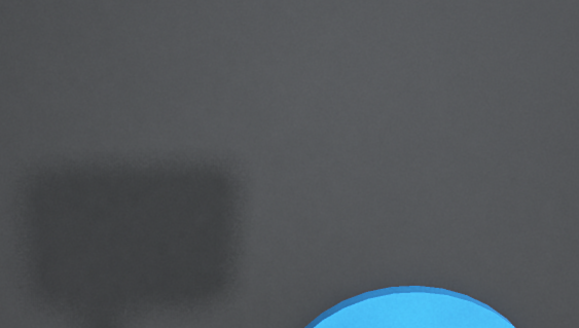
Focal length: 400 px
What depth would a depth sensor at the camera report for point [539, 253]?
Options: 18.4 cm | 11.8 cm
11.8 cm
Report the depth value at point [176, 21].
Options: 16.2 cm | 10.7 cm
10.7 cm
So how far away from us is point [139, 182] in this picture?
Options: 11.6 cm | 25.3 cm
11.6 cm
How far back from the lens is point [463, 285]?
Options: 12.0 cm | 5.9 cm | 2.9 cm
12.0 cm
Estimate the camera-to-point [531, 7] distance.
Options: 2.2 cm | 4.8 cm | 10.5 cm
10.5 cm
